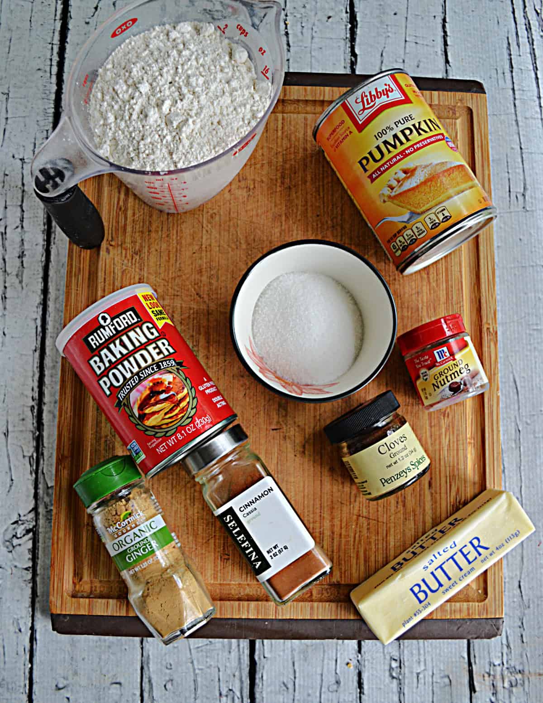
Input: I need to know: is the stick of butter over 39 centimetres from the camera? Return a boolean.
Output: True
Input: I need to know: is the cinnamon spice jar near 257,515 over 130 centimetres from the camera? Return a boolean.
Output: False
Input: I need to know: is the white plastic lid on container near 97,310 over 41 centimetres from the camera? Return a boolean.
Output: True
Input: I need to know: is the can of pumpkin puree near 403,171 over 100 centimetres from the camera? Return a boolean.
Output: False
Input: I need to know: is the white ceramic bowl over 26 centimetres from the camera? Return a boolean.
Output: True
Input: I need to know: is the surface at 469,408 over 80 centimetres from the camera? Return a boolean.
Output: False
Input: farther from camera: the surface at 46,15 than the surface at 104,234? Return a boolean.
Output: True
